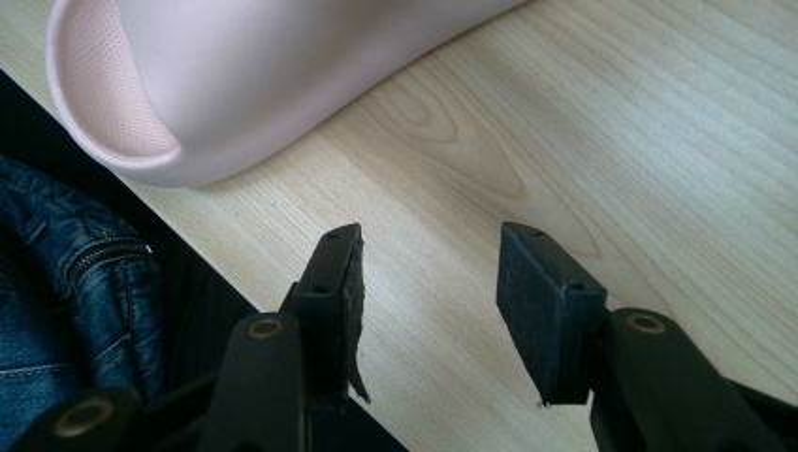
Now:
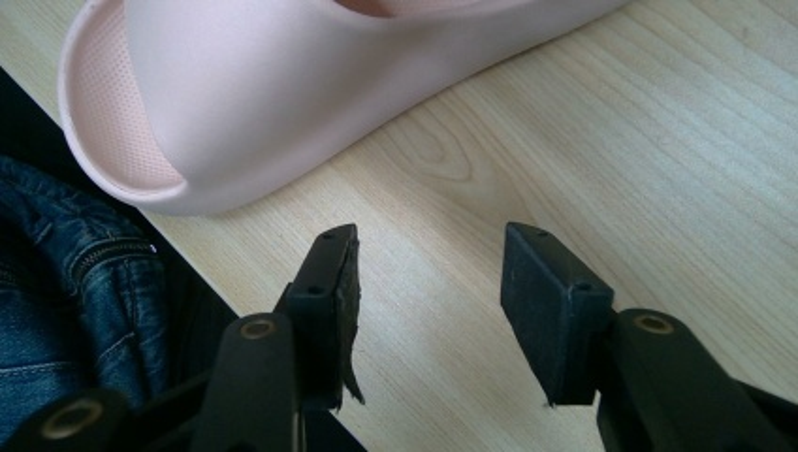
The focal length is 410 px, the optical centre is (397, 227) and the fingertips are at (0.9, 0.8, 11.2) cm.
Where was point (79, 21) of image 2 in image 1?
out of view
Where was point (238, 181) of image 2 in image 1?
[230, 144]
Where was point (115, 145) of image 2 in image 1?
[107, 114]
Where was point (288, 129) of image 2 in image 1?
[277, 94]
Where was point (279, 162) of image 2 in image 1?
[270, 124]
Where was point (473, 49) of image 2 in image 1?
[453, 11]
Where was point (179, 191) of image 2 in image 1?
[173, 156]
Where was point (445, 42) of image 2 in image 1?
[427, 3]
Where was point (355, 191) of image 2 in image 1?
[345, 156]
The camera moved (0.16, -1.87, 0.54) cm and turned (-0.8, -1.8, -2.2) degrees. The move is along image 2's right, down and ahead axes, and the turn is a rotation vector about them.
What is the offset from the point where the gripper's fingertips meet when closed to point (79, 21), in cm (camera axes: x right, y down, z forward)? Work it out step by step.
Match in image 1: out of view, so can't triangulate
Estimated depth ≈ 15.4 cm
Right of the camera ≈ -12.1 cm
Down from the camera ≈ -7.8 cm
Offset = (right, down, depth) - fingertips = (-12.1, -7.8, 15.4) - (0.9, 0.8, 11.2) = (-13.0, -8.6, 4.2) cm
Is that point where the fingertips would close? no
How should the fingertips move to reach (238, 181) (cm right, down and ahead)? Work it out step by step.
Match in image 1: (230, 144)
Lens distortion: small
Corrected for the turn = (230, 144) rotated by (0.8, 1.8, 2.2) degrees = (248, 133)
Disparity in y = 133 - 181 = -48 px
Pixels from centre = 133 - 227 = -94 px
Depth = (focal length * move down - pixels from centre * move ahead) / disparity = (410 * (-1.87) - (-94) * 0.54) / (-48) = (-766.7 - (-50.76)) / (-48) = -715.94 / (-48) = 14.9 cm
Right of the camera = (x - centre x) * depth / focal length = (238 - 397) * 14.9 / 410 = -5.8 cm
Down from the camera = (y - centre y) * depth / focal length = (181 - 227) * 14.9 / 410 = -1.7 cm
Offset = (right, down, depth) - fingertips = (-5.8, -1.7, 14.9) - (0.9, 0.8, 11.2) = (-6.7, -2.5, 3.7) cm
Is that point where the fingertips would close? no
